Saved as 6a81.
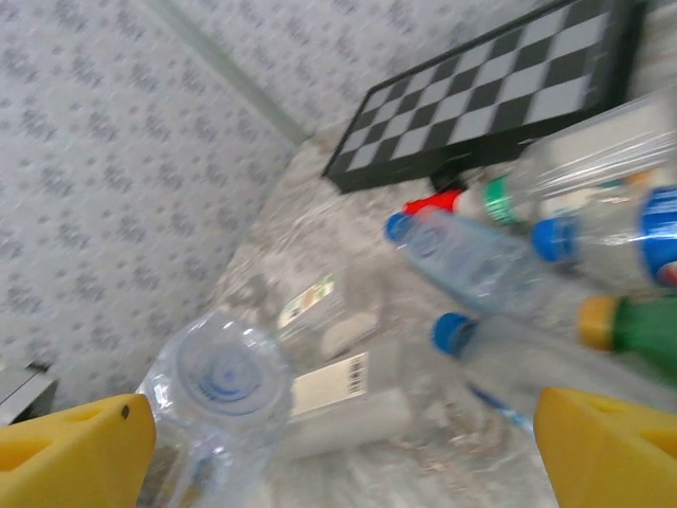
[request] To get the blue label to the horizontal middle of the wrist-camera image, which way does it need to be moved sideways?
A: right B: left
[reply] B
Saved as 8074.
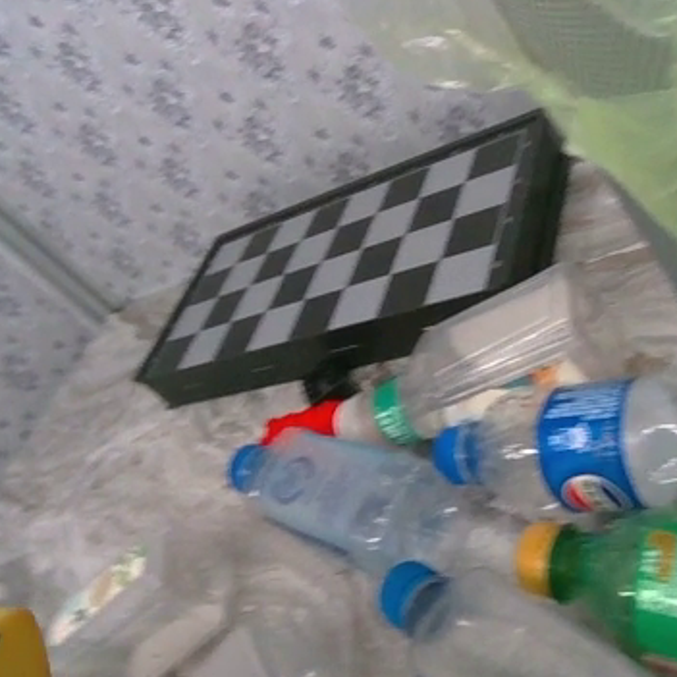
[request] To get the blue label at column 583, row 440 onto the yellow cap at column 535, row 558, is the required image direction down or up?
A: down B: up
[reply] A
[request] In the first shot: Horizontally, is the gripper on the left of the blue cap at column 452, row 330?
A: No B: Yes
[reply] B
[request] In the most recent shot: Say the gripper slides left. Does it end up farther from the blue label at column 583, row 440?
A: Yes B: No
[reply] A
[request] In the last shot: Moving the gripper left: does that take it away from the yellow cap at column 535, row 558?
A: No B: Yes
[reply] B
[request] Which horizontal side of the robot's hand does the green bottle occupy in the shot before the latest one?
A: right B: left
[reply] A
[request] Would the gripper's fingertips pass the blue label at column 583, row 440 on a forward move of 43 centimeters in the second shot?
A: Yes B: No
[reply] A
